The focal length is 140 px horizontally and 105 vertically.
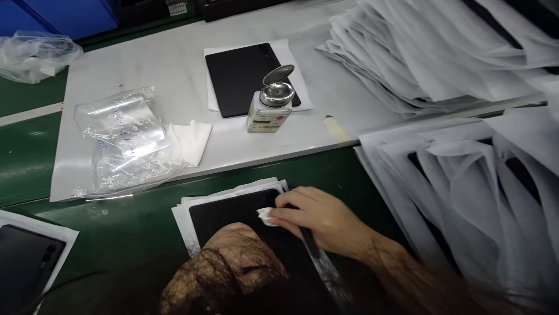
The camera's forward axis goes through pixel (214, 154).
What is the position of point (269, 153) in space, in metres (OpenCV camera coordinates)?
(0.099, -0.003, 0.249)

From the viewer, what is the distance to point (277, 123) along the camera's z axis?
21.8 centimetres

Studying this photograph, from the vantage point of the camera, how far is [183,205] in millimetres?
249

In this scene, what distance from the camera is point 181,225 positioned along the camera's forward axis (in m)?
0.244

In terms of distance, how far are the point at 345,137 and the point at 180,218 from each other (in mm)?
346

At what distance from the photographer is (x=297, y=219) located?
6.81 inches

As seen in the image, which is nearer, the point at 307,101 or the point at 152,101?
the point at 307,101

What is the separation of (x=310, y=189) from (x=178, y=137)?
249 millimetres

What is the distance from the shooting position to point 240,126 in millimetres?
274

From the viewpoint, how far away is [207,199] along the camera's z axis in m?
0.249

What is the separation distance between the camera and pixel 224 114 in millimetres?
279

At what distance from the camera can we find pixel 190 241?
234 mm

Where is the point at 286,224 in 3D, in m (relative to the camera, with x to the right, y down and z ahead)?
(0.101, 0.130, 0.194)

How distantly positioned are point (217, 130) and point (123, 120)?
0.163 m

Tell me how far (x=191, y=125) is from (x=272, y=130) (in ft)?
0.498

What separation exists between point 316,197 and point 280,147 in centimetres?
11.4

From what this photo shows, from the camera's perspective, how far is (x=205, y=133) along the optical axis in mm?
268

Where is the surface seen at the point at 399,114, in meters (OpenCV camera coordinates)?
(0.326, -0.092, 0.243)

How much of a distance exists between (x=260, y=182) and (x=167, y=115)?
0.258 meters
